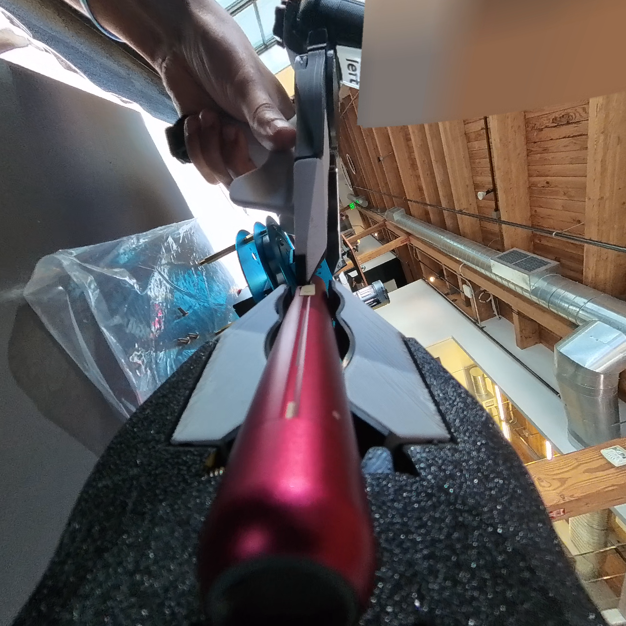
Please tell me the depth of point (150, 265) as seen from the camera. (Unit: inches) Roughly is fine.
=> ~7in.
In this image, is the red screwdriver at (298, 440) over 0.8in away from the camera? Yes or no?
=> Yes.
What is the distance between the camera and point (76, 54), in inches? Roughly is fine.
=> ~59in.
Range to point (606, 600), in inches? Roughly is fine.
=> ~138in.
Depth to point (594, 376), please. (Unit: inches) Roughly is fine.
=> ~90in.
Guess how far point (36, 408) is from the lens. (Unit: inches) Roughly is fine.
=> ~4in.
